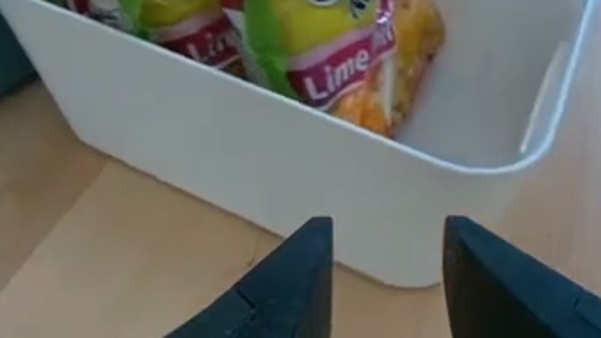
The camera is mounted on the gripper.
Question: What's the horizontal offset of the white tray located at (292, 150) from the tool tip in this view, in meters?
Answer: 0.022 m left

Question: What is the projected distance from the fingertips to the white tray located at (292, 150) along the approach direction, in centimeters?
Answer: 6.6 cm

